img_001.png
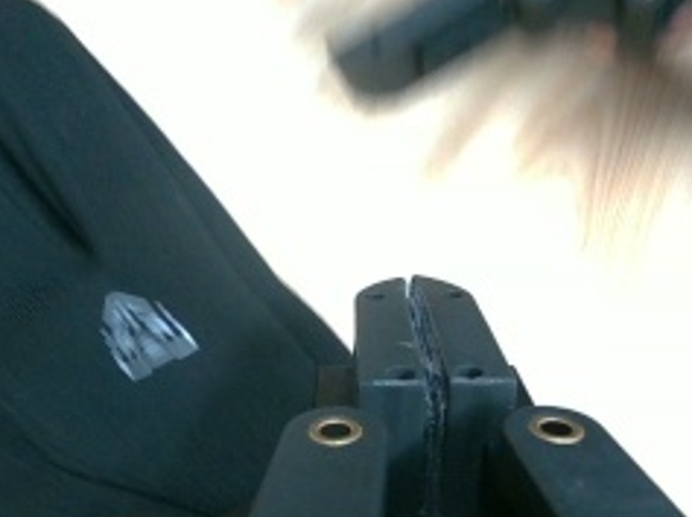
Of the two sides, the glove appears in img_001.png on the left.
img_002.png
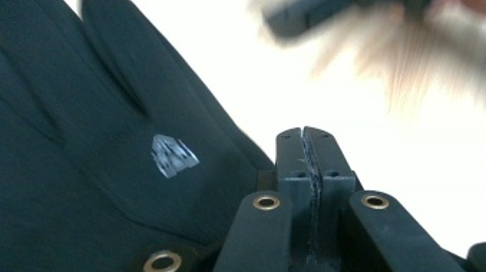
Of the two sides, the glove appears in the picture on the left.
